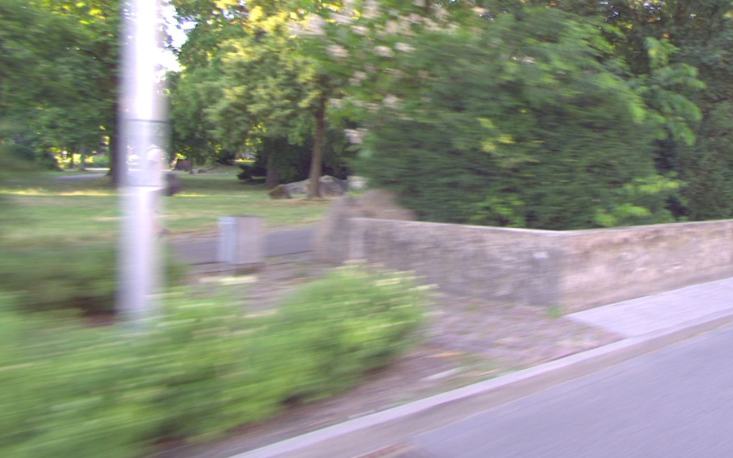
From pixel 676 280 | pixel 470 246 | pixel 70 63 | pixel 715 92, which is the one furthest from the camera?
pixel 70 63

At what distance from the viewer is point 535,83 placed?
720 centimetres

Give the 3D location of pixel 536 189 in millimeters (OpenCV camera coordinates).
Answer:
(2139, -467, 7436)

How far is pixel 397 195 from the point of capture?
8075mm

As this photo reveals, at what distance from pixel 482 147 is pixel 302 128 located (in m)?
23.9

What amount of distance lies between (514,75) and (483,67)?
0.80 m

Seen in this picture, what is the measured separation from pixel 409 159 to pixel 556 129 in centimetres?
194

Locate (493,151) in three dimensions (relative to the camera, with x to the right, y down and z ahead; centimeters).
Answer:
(158, -92, 737)

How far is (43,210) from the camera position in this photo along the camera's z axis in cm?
1910

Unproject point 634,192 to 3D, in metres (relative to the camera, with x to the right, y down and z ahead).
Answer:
(3.62, -0.47, 7.82)

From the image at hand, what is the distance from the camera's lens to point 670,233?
22.9 ft

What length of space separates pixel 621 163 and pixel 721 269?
2026mm

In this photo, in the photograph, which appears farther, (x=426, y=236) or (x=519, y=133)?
(x=519, y=133)

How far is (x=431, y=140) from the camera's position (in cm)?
770

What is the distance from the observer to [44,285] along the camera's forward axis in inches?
208

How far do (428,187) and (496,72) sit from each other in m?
1.65

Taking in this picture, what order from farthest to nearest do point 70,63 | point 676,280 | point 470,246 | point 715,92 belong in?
point 70,63 → point 715,92 → point 676,280 → point 470,246

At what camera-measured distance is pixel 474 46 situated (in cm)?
797

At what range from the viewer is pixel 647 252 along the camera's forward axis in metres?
6.71

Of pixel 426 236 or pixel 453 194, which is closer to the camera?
pixel 426 236

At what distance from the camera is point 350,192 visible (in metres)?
8.48

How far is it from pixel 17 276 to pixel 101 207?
16.4 metres
